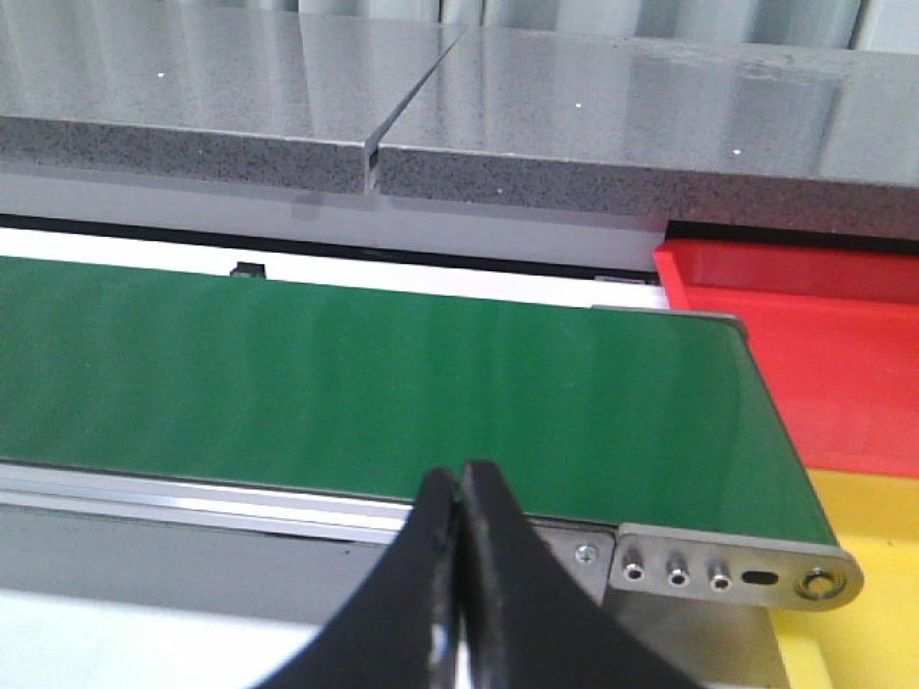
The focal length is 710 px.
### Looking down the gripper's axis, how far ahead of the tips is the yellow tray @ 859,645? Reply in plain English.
Ignoring sideways offset, the yellow tray is ahead of the fingertips along the approach axis by 123 mm.

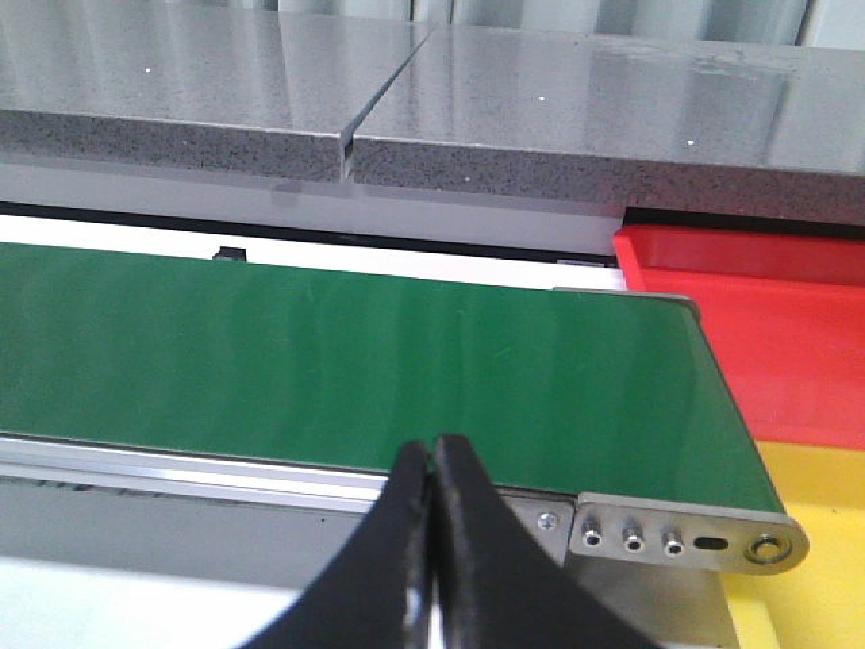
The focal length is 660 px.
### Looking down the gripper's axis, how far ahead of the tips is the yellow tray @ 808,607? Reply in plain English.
Ignoring sideways offset, the yellow tray is ahead of the fingertips along the approach axis by 123 mm.

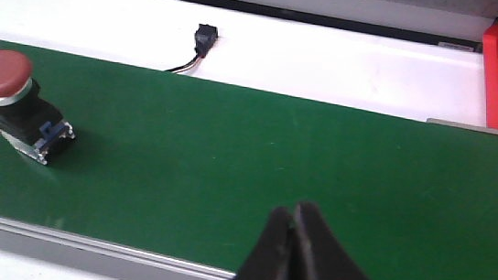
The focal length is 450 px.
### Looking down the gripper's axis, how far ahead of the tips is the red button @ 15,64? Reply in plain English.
Ignoring sideways offset, the red button @ 15,64 is ahead of the fingertips along the approach axis by 168 mm.

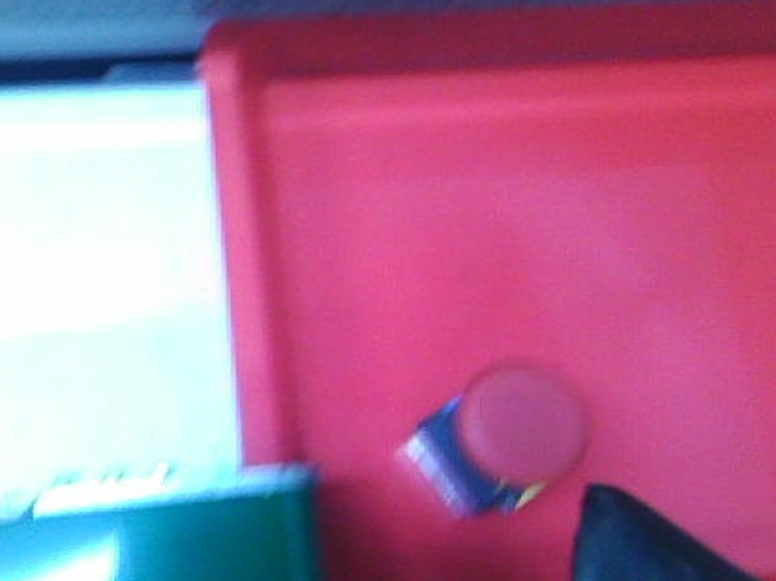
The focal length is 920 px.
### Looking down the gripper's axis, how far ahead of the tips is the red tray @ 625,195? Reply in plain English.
Ignoring sideways offset, the red tray is ahead of the fingertips along the approach axis by 270 mm.

